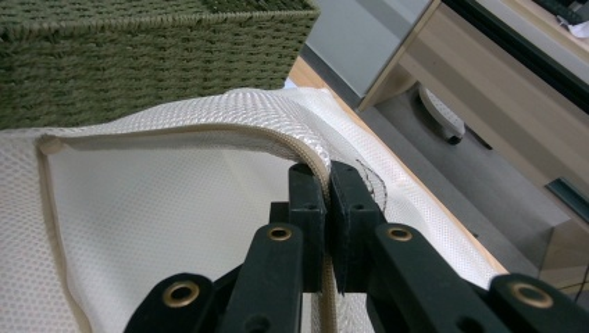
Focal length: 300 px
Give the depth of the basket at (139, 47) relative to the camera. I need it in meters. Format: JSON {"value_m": 0.240}
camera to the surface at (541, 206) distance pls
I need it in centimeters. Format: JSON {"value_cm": 168.2}
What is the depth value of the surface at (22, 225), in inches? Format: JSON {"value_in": 8.2}
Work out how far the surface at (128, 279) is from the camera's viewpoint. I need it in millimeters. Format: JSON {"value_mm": 220}
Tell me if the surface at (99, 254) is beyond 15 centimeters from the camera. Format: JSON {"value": true}
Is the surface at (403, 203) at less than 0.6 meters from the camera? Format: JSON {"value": true}
